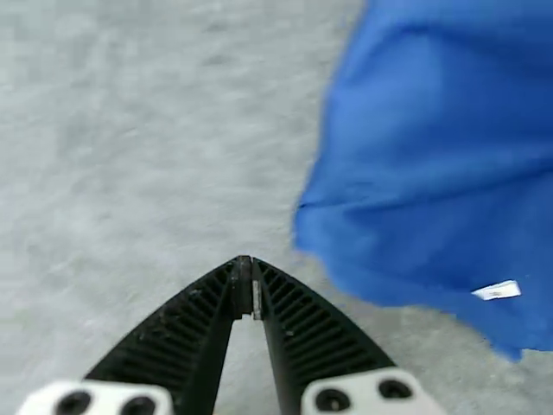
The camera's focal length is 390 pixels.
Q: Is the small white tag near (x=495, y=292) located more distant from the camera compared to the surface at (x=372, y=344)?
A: Yes.
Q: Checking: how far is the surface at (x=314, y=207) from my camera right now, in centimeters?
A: 20.2cm.
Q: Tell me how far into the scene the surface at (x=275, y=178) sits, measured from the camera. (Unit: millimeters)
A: 199mm.
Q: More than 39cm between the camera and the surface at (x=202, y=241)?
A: No.
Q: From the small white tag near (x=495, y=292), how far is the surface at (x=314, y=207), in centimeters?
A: 11.2cm.
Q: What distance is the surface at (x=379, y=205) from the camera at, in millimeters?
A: 200mm.
